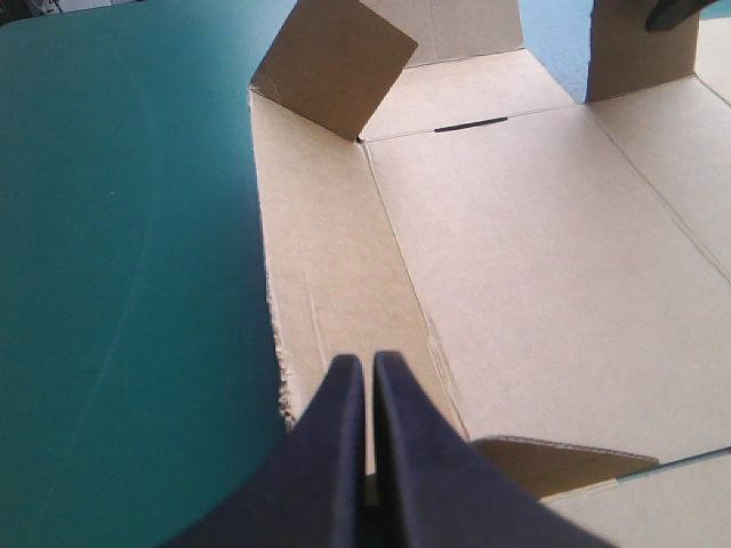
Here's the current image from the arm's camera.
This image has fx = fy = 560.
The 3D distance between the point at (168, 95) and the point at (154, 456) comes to 33.5 centimeters.
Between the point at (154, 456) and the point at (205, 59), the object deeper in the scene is the point at (205, 59).
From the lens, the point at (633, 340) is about 30.3 centimeters away.
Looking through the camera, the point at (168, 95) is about 50.2 centimeters away.
